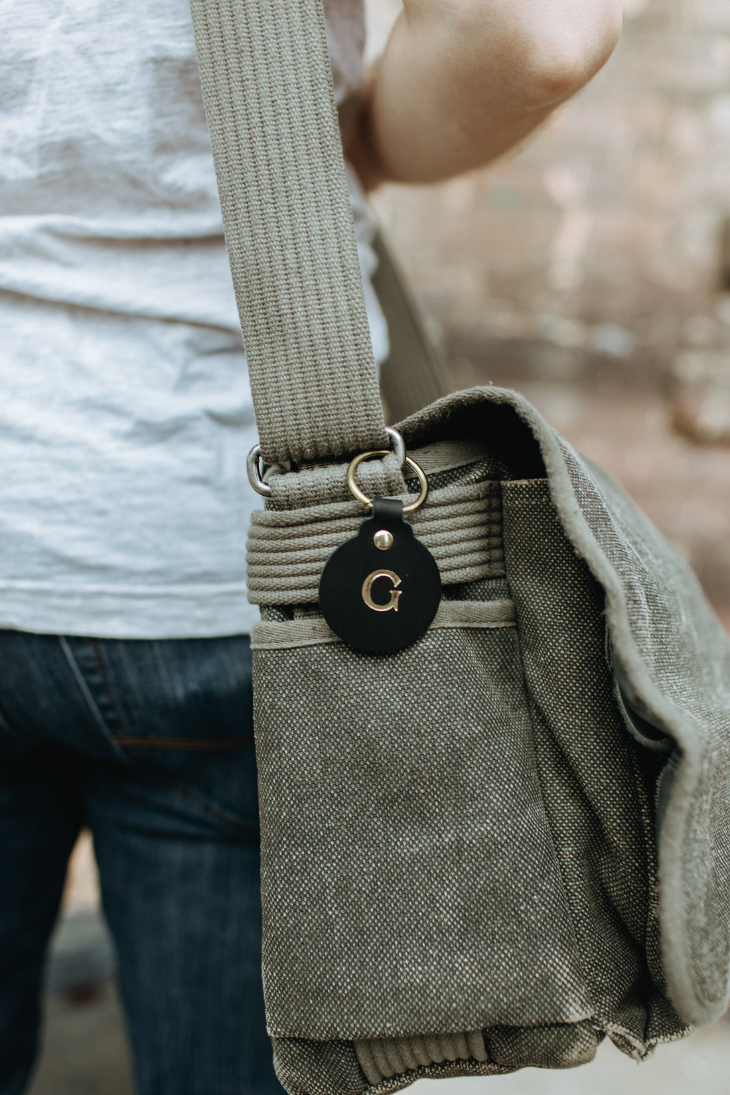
distance camera to the bag front pocket (cm): 33.1
camera range to the circular leather tag (cm): 33.1
distance camera to point x=316, y=798 (cm): 33.4
camera depth of point x=115, y=433 (cm): 40.2
the circular leather tag at x=381, y=584 to the bag front pocket at x=407, y=838 straight line (cm): 10.1
point x=592, y=689 camera range (cm): 33.7
spatial distance point x=467, y=442 to point x=592, y=689 (cm): 11.4
